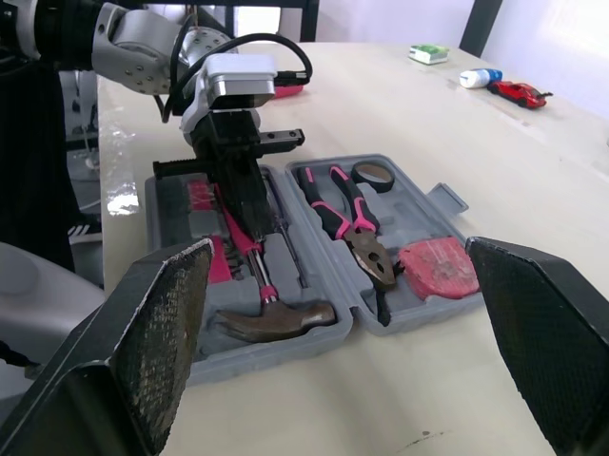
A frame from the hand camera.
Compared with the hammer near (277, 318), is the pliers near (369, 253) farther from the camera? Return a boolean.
True

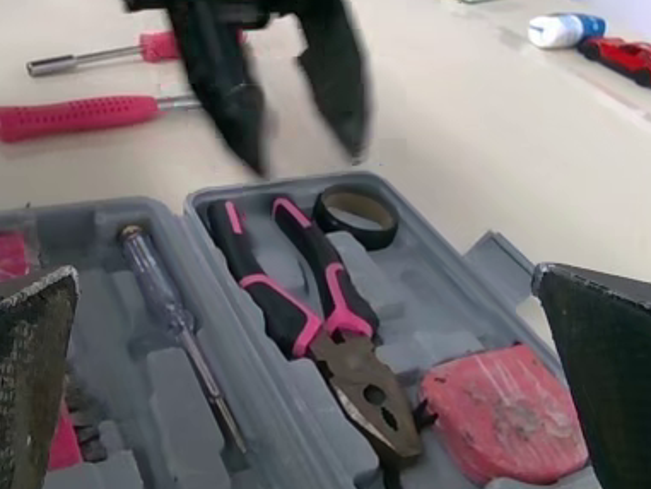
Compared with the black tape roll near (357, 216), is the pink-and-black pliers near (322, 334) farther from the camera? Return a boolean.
False

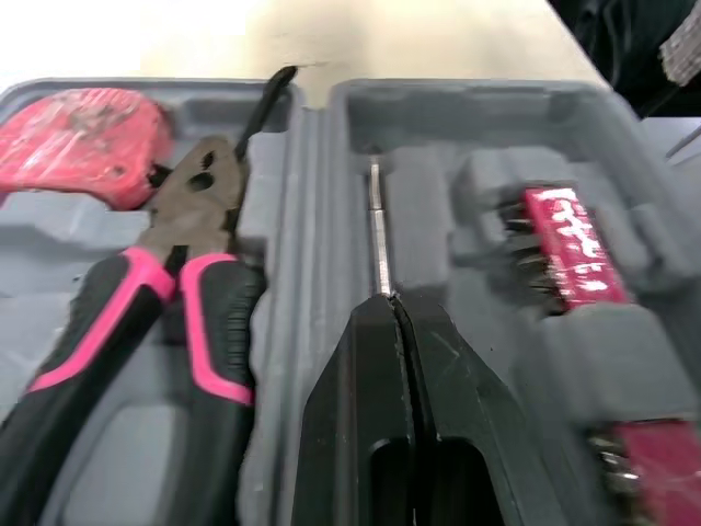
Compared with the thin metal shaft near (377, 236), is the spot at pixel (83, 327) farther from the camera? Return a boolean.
False

